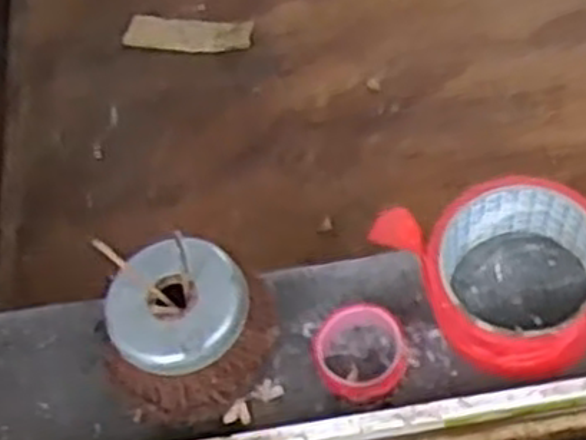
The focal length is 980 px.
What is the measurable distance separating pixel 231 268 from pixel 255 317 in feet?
0.08

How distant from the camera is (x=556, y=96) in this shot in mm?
795

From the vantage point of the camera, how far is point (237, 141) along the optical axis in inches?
32.63

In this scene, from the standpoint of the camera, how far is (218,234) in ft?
2.57

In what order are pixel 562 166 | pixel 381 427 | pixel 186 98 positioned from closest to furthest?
pixel 381 427, pixel 562 166, pixel 186 98

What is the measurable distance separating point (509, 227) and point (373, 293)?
3.19 inches

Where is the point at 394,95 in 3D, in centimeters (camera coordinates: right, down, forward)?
(8.6, -10.6, 82.3)

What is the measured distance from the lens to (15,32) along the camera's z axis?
92.1 cm

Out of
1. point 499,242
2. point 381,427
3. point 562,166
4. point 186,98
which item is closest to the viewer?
point 381,427

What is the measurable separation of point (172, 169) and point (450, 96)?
0.786 ft

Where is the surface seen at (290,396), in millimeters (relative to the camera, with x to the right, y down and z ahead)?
(-1, 89, 502)

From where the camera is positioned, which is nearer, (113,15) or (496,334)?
(496,334)

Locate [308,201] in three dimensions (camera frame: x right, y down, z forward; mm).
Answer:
(13, -15, 788)

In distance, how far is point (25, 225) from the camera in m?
0.83

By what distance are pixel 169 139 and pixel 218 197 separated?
78 mm

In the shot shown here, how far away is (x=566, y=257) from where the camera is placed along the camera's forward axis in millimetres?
507

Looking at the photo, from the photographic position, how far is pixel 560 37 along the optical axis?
0.82m

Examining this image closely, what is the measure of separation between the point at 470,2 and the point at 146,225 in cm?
34.0

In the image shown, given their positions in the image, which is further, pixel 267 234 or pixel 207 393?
pixel 267 234

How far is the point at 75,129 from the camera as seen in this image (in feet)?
2.81

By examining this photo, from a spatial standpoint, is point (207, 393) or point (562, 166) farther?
point (562, 166)

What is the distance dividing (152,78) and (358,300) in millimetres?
426

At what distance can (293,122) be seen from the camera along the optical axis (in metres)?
0.82
